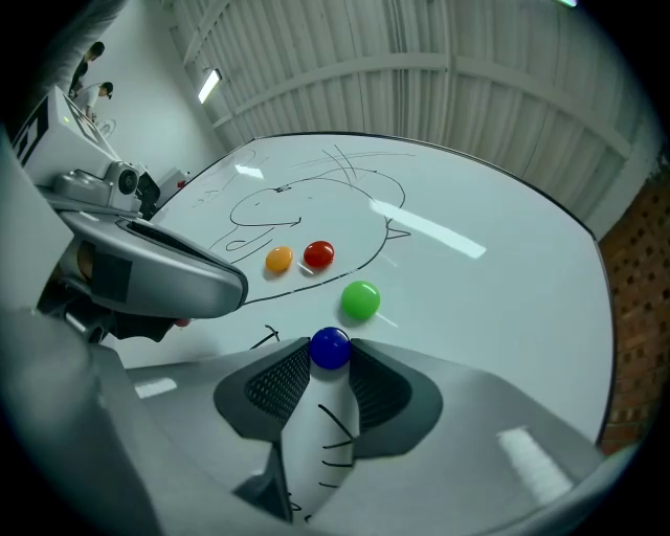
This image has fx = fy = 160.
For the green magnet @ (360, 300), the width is 0.03 m.
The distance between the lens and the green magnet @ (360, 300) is 0.11 m.
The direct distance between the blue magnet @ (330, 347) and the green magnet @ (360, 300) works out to 0.04 m.
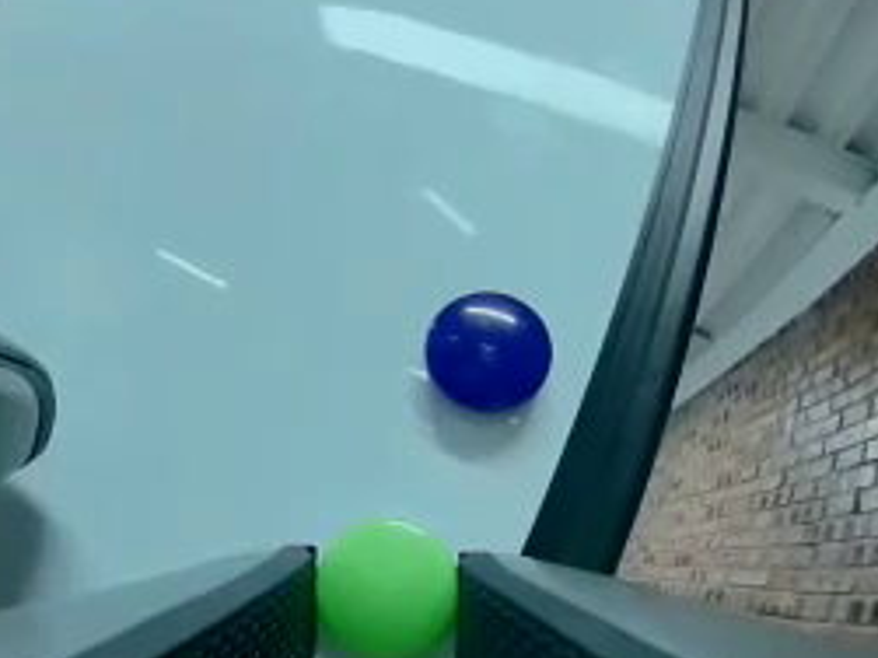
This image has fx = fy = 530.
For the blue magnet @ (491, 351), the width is 0.03 m.
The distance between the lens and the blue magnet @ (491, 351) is 0.12 m.
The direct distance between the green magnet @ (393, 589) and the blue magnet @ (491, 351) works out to 0.06 m.
